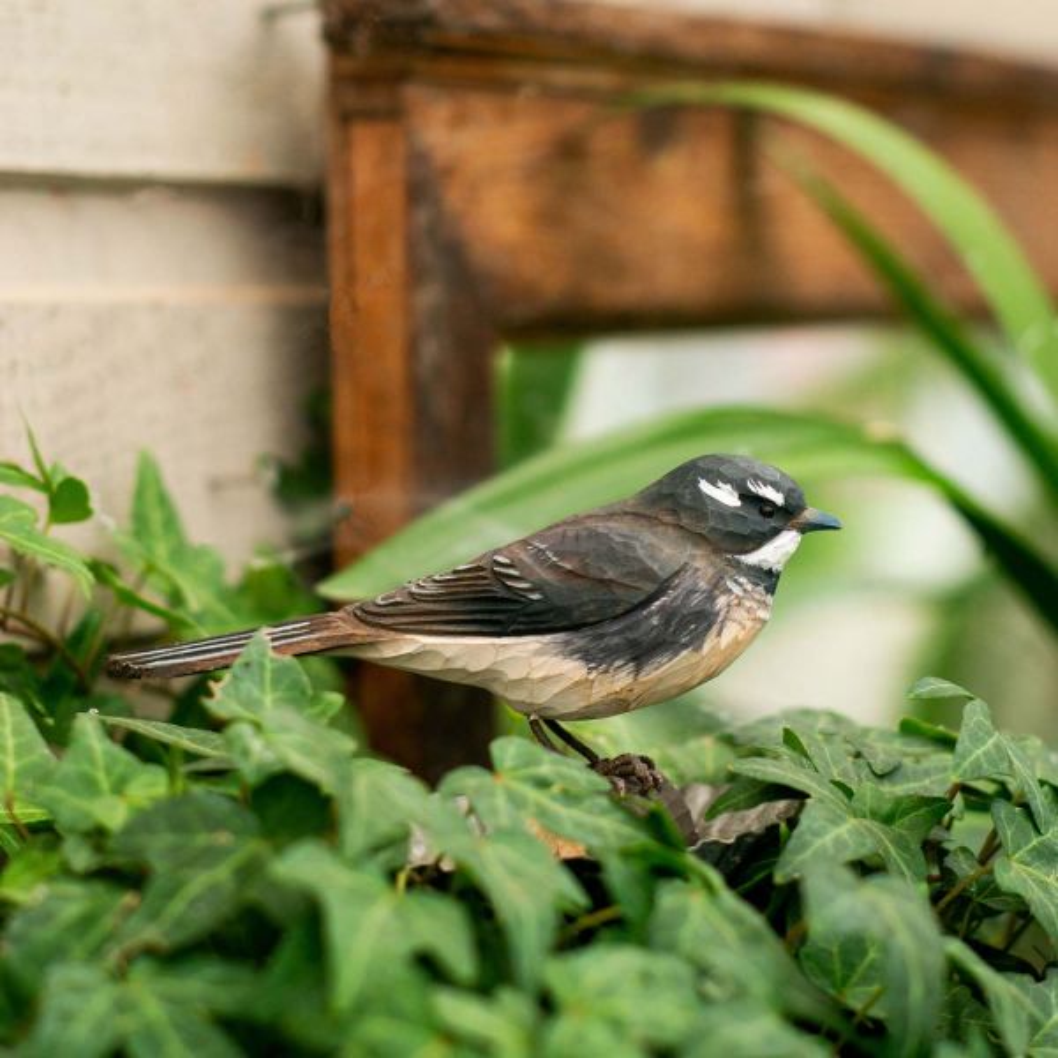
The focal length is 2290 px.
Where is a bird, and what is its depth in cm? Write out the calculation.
Position in the image: (573, 607)
Opposite edges: (113, 676), (838, 528)
Apparent span = √((838 − 113)² + (676 − 528)²) = 740 px
Physical span ≈ 15.3 cm
Depth = focal length × physical span ÷ apparent span = 2290 × 15.3 ÷ 740 = 47.3 cm
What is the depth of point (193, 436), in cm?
64.2
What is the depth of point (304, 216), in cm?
67.3
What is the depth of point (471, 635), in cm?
47.1
